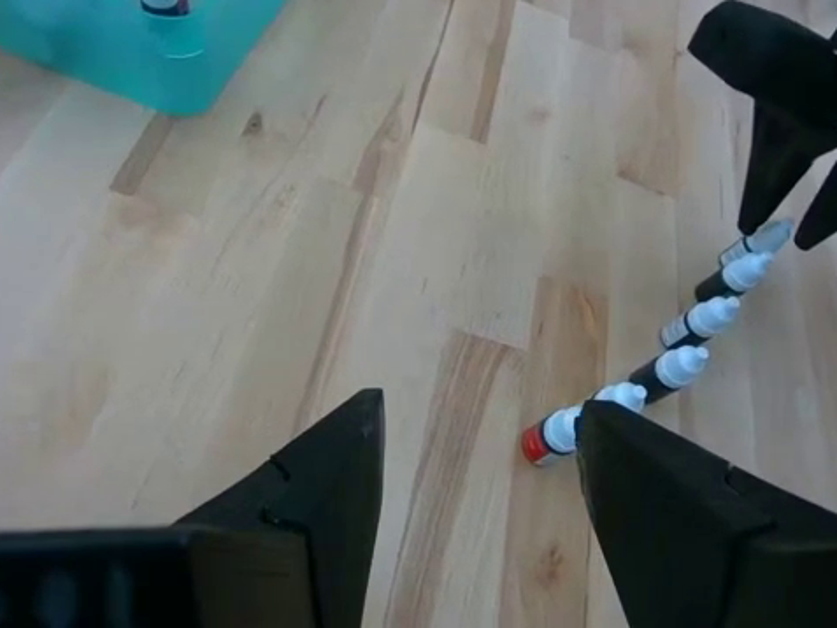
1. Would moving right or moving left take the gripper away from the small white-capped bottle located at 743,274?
left
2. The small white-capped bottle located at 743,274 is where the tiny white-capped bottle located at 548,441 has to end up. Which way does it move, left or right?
right
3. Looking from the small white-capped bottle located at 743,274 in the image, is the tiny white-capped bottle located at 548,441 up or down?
down
